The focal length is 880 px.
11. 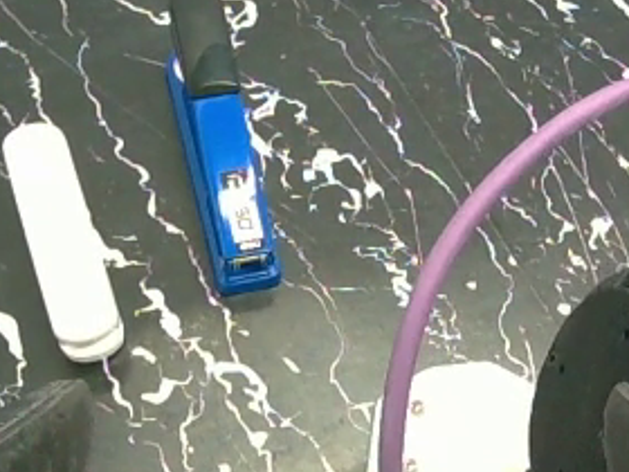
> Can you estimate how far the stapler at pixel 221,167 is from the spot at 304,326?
86 millimeters
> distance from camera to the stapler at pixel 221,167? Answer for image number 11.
422 millimeters
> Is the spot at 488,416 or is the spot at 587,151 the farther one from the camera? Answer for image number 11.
the spot at 587,151
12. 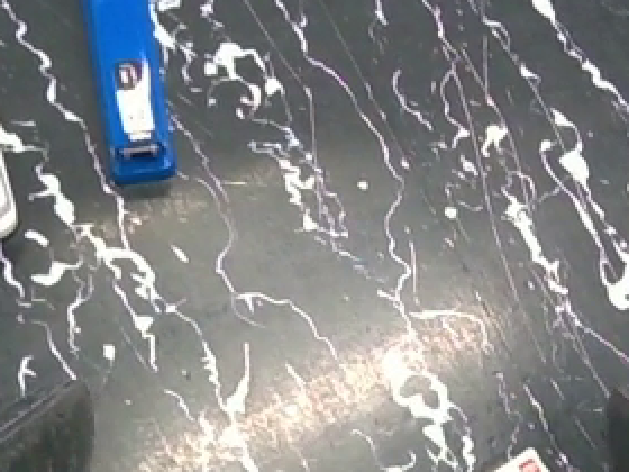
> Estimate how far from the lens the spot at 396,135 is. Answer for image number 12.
484 millimeters
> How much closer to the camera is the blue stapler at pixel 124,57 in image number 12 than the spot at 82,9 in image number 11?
81 millimeters
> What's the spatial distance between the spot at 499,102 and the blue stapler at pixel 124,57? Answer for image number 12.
207 millimeters
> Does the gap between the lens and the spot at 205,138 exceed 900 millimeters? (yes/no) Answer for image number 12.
no
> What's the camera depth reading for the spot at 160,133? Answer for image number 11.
479 millimeters
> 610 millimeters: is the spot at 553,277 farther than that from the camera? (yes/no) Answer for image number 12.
no
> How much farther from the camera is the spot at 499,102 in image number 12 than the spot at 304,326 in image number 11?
70 millimeters
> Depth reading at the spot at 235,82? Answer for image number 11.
435 millimeters
